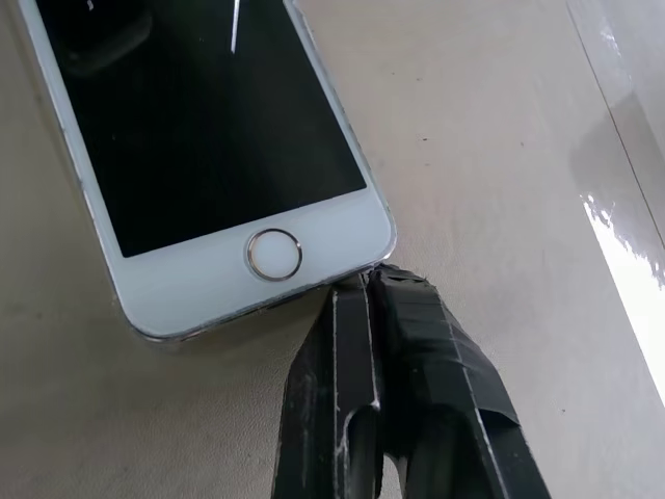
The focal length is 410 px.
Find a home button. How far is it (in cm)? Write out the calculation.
Pixel: (273, 254)
Edges: (246, 255), (301, 255)
Span in pixels = 301 − 246 = 55 px
Actual span ≈ 1.2 cm
Distance from the camera = focal length × actual span ÷ span in pixels = 410 × 1.2 ÷ 55 = 8.9 cm
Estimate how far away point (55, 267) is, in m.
0.081
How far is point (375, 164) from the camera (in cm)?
11.8
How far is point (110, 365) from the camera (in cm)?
8.1
